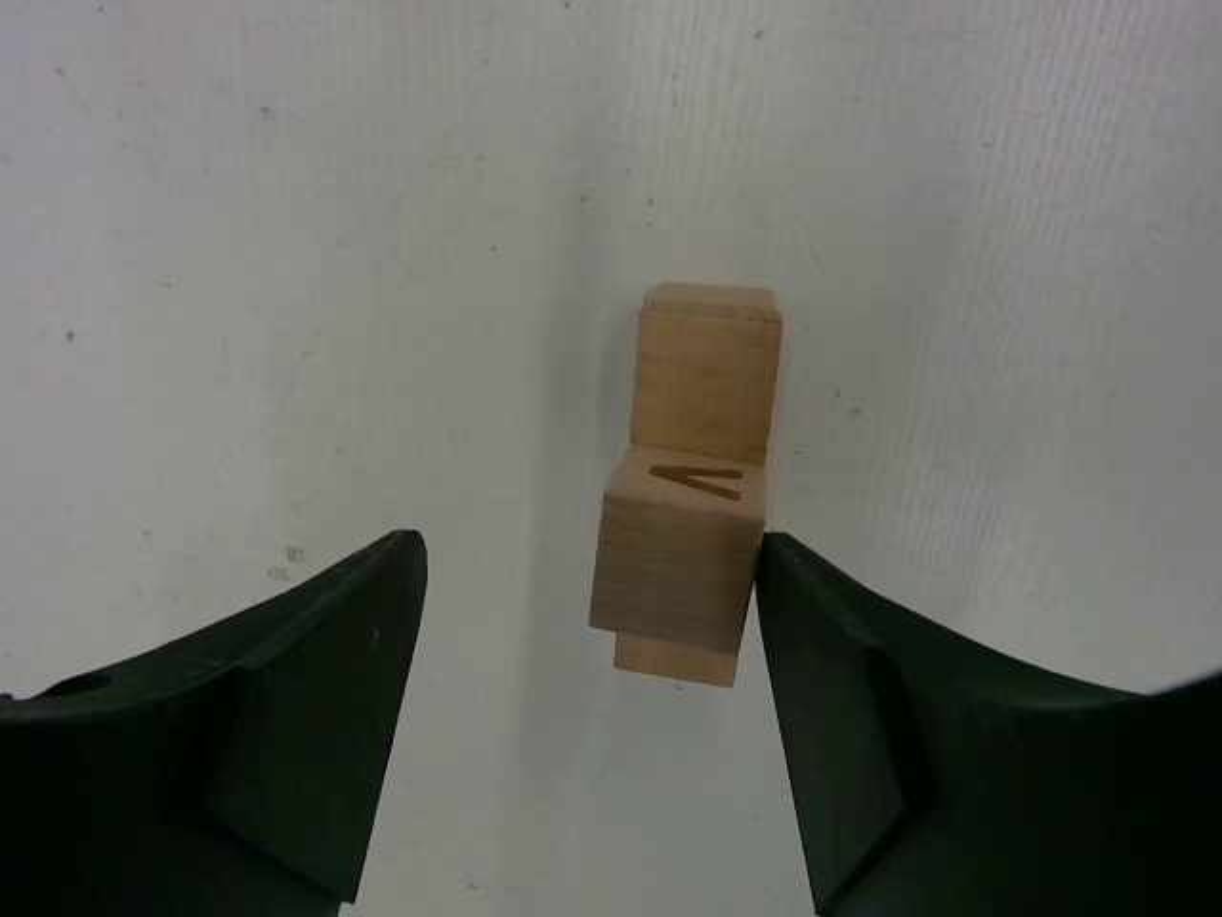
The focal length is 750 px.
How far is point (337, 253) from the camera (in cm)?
20.5
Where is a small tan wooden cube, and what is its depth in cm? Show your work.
Location: (680, 530)
Opposite edges: (658, 638), (695, 455)
Span in the image = sqrt((695 - 658)**2 + (638 - 455)**2) = 187 px
Actual span ~ 3.8 cm
Depth = focal length * actual span / span in the image = 750 * 3.8 / 187 = 15.2 cm
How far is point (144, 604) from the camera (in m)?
0.26
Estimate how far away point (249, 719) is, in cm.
8.1
